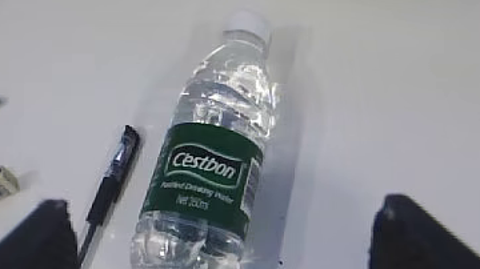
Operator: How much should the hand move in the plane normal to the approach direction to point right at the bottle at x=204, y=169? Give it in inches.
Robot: 0.2 to the left, then 4.6 down
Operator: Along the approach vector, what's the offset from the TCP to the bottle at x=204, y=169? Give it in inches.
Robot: 7.8
